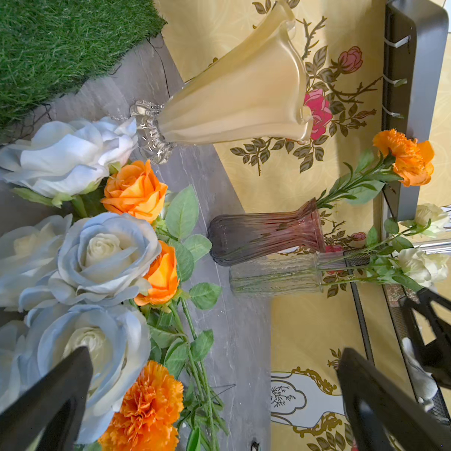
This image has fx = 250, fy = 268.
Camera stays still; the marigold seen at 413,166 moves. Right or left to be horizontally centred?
left
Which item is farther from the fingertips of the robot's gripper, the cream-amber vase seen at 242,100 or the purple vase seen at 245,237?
the purple vase
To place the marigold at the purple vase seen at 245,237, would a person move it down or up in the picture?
down
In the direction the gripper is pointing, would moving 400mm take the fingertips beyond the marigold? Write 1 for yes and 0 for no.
1
